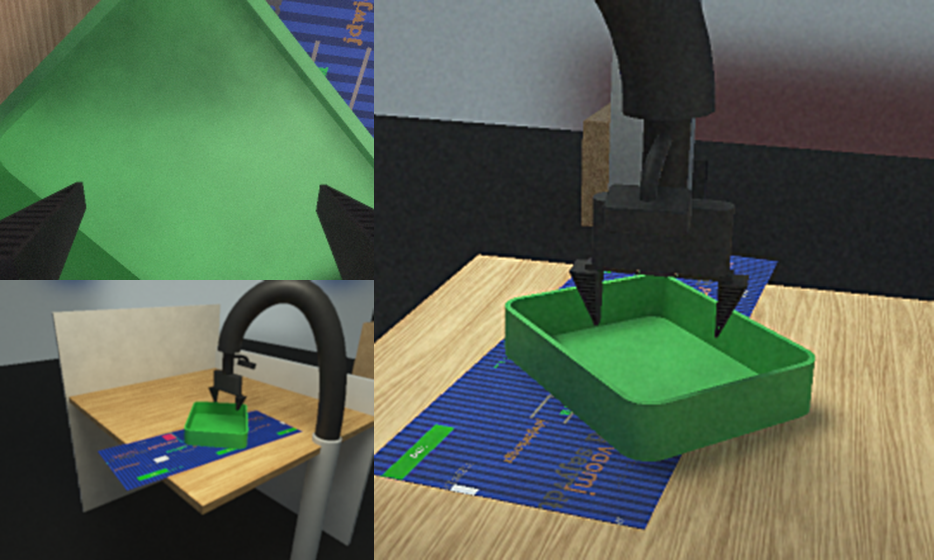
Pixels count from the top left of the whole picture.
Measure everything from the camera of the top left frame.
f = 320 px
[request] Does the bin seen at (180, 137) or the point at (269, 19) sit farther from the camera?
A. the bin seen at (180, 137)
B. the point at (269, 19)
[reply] A.
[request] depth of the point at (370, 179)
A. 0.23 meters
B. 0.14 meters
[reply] A.
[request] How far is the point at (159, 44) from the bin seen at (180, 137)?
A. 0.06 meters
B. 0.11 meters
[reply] A.
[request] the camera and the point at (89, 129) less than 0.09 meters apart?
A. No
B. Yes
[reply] A.
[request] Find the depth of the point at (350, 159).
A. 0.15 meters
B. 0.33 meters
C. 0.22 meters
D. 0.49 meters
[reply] C.
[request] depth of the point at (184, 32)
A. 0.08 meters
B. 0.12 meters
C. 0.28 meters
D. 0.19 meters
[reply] D.
